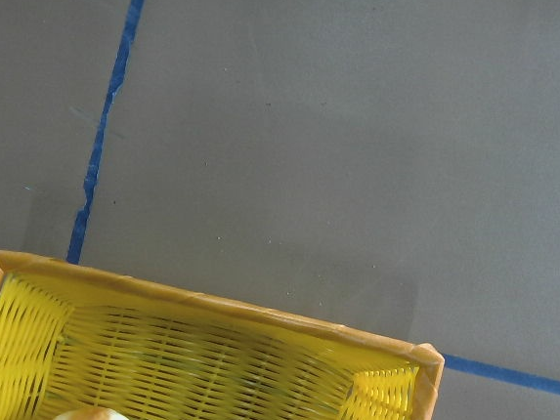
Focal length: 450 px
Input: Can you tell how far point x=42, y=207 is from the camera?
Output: 34 centimeters
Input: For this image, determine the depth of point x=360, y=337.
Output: 27 centimeters
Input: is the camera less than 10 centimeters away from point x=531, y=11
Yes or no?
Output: no
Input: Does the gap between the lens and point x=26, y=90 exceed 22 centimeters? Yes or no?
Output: yes
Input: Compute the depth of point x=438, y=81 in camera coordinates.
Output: 34 centimeters
